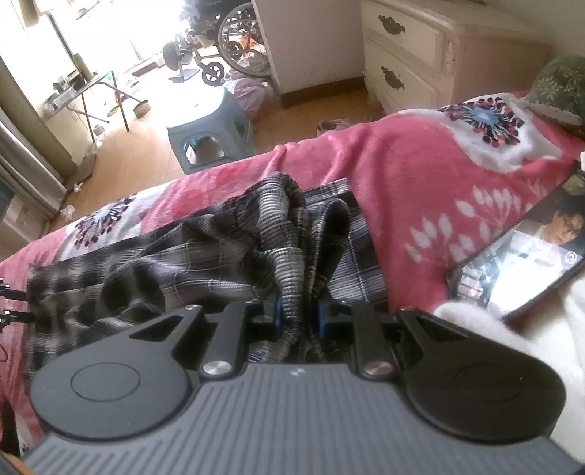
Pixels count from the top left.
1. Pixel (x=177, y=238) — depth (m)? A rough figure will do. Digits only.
0.23
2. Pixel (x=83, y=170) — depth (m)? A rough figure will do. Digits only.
1.46
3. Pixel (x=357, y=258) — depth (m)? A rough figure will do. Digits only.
0.20
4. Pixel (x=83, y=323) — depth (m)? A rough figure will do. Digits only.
0.21
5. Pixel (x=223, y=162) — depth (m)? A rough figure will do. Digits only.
1.01
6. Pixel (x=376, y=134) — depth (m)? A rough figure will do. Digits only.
0.27
